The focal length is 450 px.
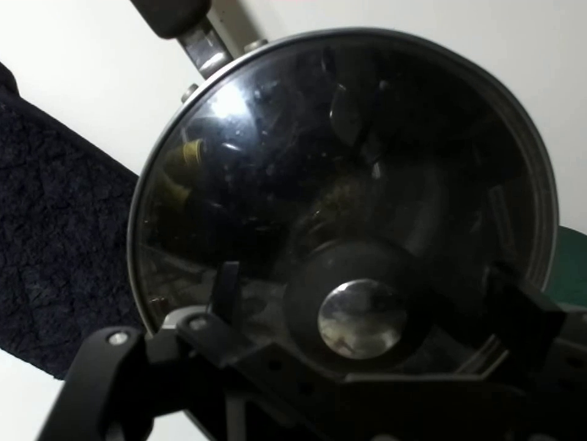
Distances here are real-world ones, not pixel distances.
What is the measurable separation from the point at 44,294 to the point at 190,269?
18.1cm

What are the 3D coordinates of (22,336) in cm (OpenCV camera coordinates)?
(-19.6, 8.4, 31.8)

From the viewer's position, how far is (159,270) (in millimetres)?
186

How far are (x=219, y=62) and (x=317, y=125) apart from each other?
47 millimetres

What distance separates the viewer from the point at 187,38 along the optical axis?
0.587 feet

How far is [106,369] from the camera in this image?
3.71 inches

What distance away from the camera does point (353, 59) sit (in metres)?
0.173

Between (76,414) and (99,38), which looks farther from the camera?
(99,38)

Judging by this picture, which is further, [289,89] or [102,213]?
[102,213]

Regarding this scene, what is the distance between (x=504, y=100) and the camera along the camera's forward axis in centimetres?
17.8

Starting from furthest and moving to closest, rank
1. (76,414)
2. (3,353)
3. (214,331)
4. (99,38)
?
(3,353) → (99,38) → (214,331) → (76,414)

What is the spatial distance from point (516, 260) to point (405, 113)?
0.081 metres

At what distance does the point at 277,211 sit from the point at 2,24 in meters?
0.222

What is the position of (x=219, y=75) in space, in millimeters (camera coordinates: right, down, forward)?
(-28, -55, 171)

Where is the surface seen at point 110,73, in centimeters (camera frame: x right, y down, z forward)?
(-11.5, -9.3, 28.0)

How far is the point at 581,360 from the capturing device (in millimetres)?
94

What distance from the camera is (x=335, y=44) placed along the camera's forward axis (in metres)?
0.172

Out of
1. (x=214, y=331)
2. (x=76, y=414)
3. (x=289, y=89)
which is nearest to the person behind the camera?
(x=76, y=414)

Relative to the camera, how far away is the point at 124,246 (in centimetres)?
30.1

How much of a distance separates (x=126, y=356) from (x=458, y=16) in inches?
11.18

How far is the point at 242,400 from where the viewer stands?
92 millimetres

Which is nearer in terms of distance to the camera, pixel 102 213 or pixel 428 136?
pixel 428 136

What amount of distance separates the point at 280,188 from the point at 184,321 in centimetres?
8.0
